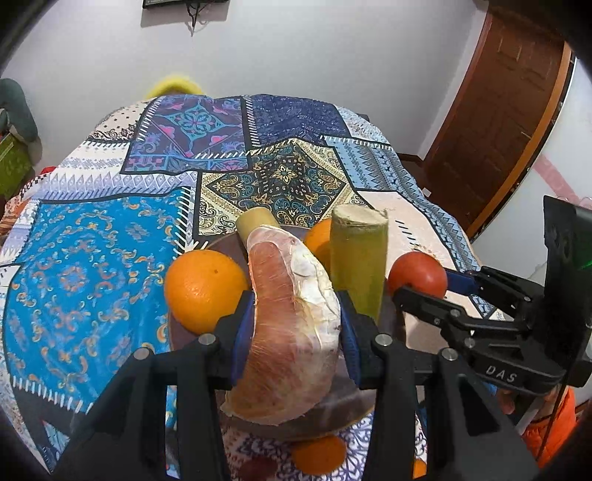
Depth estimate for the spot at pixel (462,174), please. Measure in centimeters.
Around 149.9 cm
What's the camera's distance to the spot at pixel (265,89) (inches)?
Around 40.8 in
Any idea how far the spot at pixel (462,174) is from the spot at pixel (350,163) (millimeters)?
Around 1758 mm
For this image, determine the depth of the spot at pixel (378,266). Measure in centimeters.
Around 12.8 cm
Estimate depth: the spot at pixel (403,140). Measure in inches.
Around 67.9 in
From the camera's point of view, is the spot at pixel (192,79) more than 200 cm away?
No
